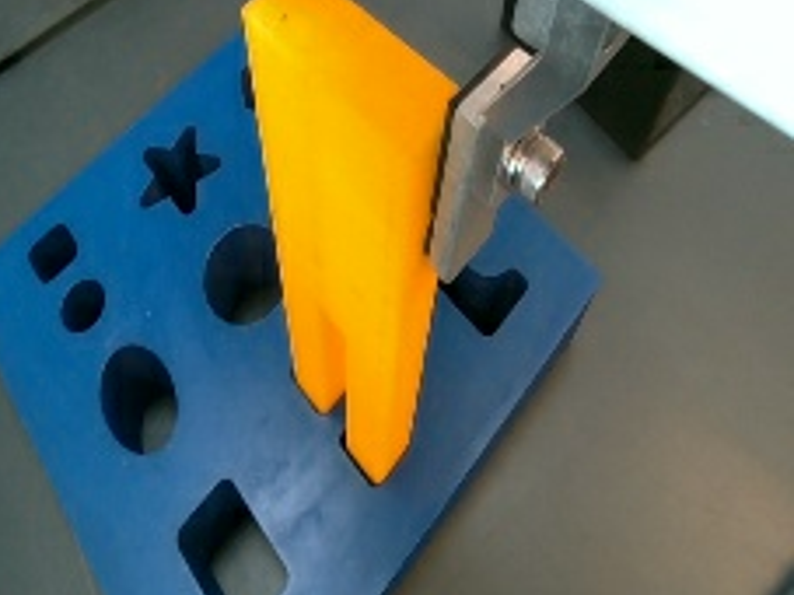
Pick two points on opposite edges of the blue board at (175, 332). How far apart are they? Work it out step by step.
True size ≈ 23.8 cm
Endpoints: (27, 224), (436, 524)
Size in the image = √((436 - 27)² + (524 - 224)²) = 507 px
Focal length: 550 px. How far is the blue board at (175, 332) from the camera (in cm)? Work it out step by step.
Depth = focal length × true size / size in the image = 550 × 23.8 / 507 = 25.8 cm
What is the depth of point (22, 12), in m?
0.412
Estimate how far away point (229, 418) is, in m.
0.242
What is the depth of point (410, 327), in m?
0.157
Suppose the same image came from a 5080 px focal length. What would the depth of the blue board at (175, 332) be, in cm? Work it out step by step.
Depth = focal length × true size / size in the image = 5080 × 23.8 / 507 = 238.5 cm
